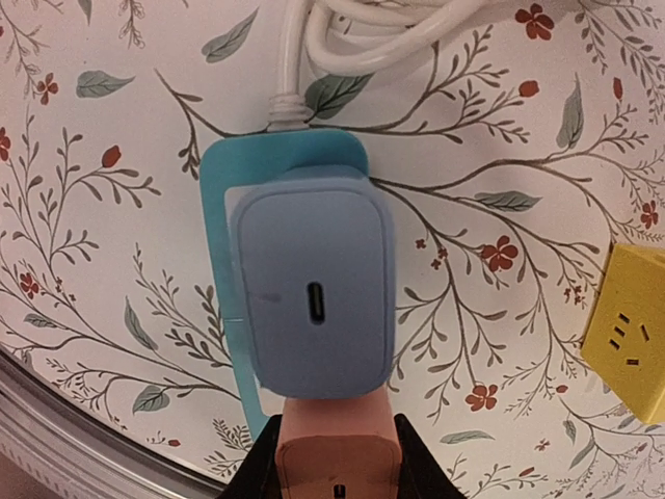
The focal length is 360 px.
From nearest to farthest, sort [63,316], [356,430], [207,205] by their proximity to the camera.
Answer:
1. [356,430]
2. [207,205]
3. [63,316]

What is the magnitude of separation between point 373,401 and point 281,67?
0.109 meters

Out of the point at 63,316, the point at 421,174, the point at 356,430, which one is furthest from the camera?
the point at 63,316

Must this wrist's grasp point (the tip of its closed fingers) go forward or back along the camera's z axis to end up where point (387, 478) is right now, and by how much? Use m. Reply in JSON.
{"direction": "back", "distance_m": 0.027}

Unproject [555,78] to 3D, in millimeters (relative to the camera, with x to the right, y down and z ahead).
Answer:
(87, -67, 111)

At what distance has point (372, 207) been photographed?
0.056m

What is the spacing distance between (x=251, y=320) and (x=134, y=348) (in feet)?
0.417

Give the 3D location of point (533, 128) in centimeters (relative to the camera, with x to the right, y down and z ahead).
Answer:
(7.7, -4.6, 11.7)

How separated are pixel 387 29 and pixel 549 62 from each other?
0.217 ft

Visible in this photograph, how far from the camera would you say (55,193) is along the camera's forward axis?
5.09 inches

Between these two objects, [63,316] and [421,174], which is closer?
[421,174]

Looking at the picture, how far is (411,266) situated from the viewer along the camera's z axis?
134 mm

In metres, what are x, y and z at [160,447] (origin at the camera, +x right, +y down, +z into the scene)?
(-0.103, 0.119, 0.171)

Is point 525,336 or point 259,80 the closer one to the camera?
point 259,80

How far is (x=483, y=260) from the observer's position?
5.23 inches

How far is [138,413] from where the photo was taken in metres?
0.163

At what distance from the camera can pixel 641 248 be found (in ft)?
0.379

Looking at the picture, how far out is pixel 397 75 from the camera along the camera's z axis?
4.51 inches

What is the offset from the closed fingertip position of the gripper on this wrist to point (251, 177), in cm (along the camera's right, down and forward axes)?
(-2.4, -7.2, 0.1)

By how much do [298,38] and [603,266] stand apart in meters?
0.162

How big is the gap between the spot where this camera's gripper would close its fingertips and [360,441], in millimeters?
33

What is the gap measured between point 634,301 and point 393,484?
122mm

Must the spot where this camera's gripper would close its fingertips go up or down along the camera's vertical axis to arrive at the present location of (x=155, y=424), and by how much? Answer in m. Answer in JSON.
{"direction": "down", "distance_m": 0.047}

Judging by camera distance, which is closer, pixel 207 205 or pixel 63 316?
pixel 207 205

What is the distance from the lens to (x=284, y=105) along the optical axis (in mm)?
114

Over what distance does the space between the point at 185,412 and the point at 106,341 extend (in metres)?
0.055

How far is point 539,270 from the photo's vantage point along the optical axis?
0.133m
